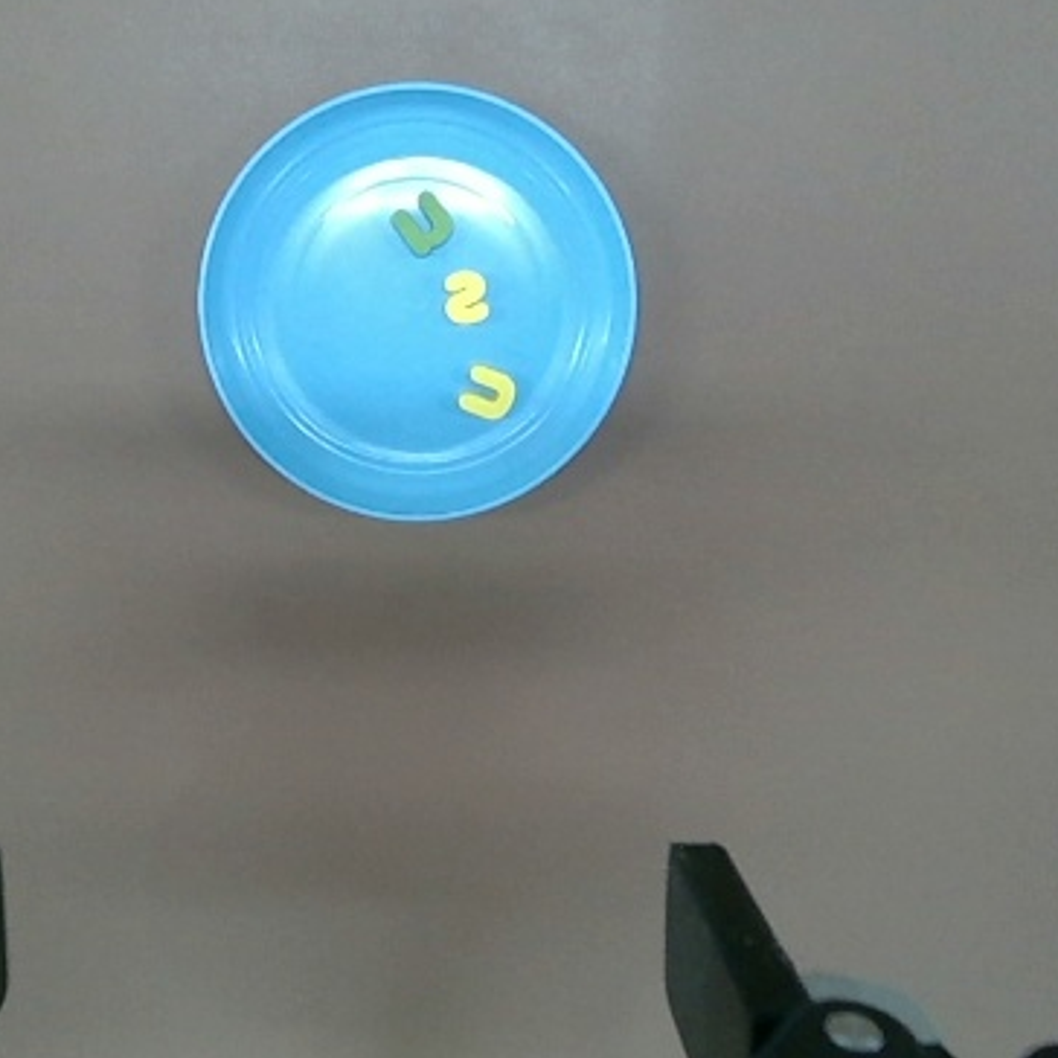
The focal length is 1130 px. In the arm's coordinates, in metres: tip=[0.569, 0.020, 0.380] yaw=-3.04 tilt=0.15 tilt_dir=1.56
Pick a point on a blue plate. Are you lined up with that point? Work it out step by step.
Blue plate: pixel (417, 268)
Spot straight below the gripper: (400, 385)
Error right in the image ~ 0.009 m
Error up in the image ~ 0.053 m
Image right, in the arm's axes = (cos(yaw), sin(yaw)) = (cos(-3.04), sin(-3.04)) = (-0.995, -0.101)
Image up, in the arm's axes = (-sin(yaw), cos(yaw)) = (0.101, -0.995)
Move = error right * image right + error up * image up = 0.009 * (-0.995, -0.101) + 0.053 * (0.101, -0.995) = (-0.004, -0.054) m
Goal = tip + move = (0.569, 0.020) + (-0.004, -0.054) = (0.565, -0.034) m
Distance to move = sqrt((-0.004)**2 + (-0.054)**2) = 0.054 m
Lined up (within 0.02 m)? 0.054 >= 0.02, so no
